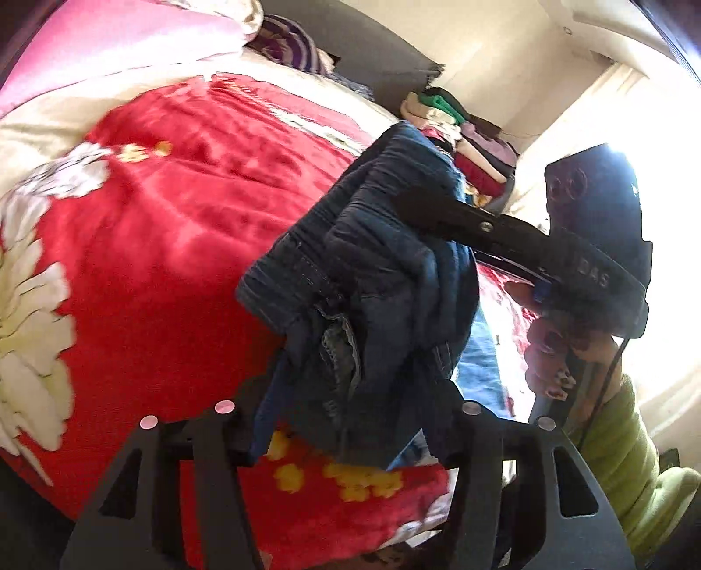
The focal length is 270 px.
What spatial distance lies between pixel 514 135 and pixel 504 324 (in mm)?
2366

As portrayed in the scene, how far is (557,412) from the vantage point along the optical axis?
125mm

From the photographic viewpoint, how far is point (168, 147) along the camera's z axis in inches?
7.52

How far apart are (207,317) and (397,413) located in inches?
4.43

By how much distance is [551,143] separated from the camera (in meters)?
1.37

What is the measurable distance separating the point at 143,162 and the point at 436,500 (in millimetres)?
375

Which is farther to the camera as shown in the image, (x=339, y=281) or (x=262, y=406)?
(x=339, y=281)

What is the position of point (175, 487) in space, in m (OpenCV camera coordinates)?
(-0.052, 0.059, 0.051)

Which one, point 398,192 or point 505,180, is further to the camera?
point 505,180

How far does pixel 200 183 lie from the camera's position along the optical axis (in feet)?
0.62

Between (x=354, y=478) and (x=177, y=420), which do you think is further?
(x=354, y=478)

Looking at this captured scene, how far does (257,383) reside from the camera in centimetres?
8.8

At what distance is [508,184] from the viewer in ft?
5.44

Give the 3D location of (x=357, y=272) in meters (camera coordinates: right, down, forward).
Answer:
(0.004, -0.007, 0.108)

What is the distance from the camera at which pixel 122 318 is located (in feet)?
0.34

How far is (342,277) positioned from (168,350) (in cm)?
9.7

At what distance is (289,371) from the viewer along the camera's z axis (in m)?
0.11
